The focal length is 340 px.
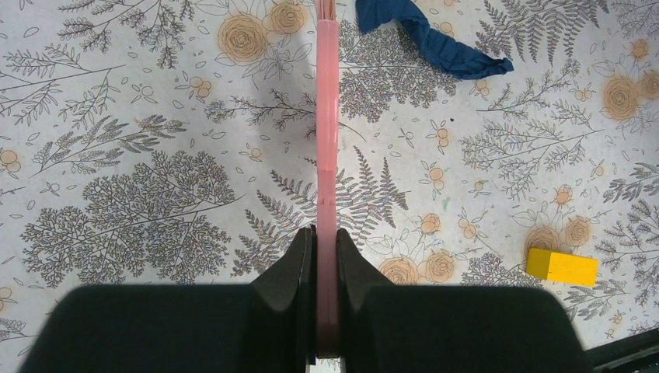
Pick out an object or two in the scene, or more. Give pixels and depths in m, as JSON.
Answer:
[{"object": "pink comb-like brush", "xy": [326, 116], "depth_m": 0.142}]

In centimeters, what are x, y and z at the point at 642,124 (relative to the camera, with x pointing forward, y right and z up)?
(33.5, 31.5, 6.6)

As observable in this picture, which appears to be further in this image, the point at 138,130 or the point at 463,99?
the point at 463,99

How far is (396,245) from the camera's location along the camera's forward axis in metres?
0.289

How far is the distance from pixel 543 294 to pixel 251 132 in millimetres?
256

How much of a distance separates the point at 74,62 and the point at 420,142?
0.280 metres

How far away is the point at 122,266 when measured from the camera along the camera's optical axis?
0.251m

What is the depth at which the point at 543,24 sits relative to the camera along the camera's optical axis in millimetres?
317

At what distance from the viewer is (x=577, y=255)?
0.973 feet

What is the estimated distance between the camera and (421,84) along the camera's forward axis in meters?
0.295

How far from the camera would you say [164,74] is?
0.258 m

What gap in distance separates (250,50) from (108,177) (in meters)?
0.148

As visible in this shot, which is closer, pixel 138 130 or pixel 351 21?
pixel 138 130

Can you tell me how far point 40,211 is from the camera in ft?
0.795

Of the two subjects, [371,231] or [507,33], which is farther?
[507,33]

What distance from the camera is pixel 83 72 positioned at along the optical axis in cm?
24.8

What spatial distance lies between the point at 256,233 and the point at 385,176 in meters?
0.118

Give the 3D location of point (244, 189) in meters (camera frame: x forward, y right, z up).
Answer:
(0.268, -0.069, 0.001)
